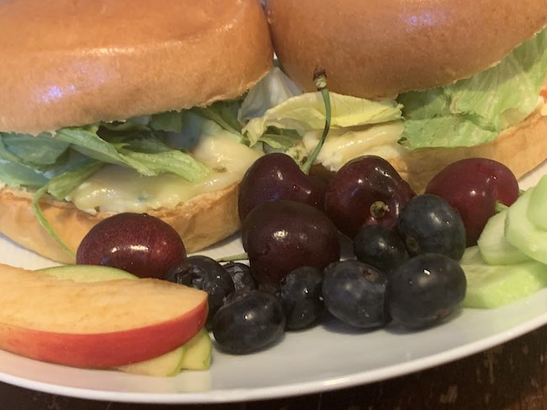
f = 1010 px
The distance between the lens and the melted white cheese at <166, 186> is 29.5 centimeters.
The Euclidean distance from the apple slice at <87, 273> to the golden toasted bun at <501, 150> measures 12.8 centimeters.
The estimated distance from the cucumber slice at <502, 280> to the melted white cheese at <166, 186> is 10.7 centimeters.
